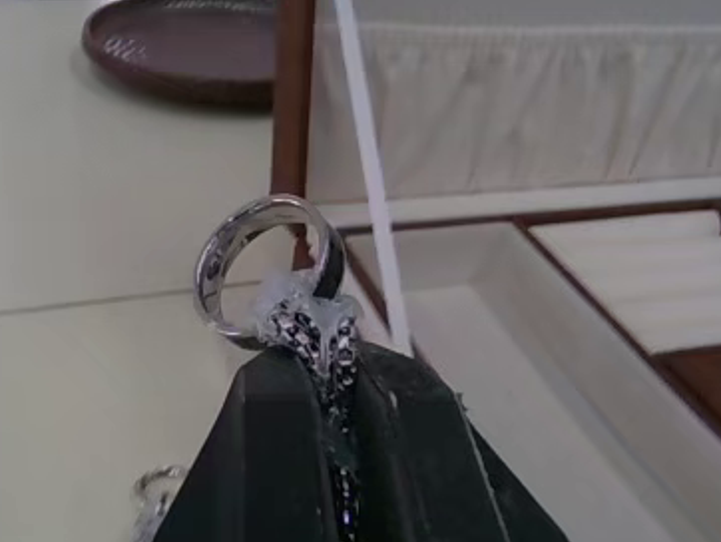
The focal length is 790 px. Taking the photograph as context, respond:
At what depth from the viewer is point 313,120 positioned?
0.262 metres

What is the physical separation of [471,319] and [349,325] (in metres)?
0.158

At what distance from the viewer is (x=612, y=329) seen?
0.226m

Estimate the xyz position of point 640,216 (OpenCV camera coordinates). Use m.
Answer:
(0.096, -0.019, 0.287)

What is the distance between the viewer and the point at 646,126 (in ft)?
1.033

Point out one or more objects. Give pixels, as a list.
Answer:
- chain (341,381)

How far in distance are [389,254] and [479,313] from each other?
0.043 metres

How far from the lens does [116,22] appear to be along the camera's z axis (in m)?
0.504

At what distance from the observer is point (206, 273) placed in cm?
12.6

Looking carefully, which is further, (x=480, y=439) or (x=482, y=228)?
(x=482, y=228)

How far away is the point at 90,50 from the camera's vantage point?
0.453m

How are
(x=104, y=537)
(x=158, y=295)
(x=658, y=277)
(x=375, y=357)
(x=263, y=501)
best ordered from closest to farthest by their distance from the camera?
(x=263, y=501), (x=375, y=357), (x=104, y=537), (x=658, y=277), (x=158, y=295)

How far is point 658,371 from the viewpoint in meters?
0.212

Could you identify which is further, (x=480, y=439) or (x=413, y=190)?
(x=413, y=190)

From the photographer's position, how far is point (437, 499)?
67mm

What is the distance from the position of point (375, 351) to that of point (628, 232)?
0.672 ft

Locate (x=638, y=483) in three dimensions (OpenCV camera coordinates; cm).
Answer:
(6.8, 5.2, 20.2)

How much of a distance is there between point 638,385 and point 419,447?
15.5 centimetres
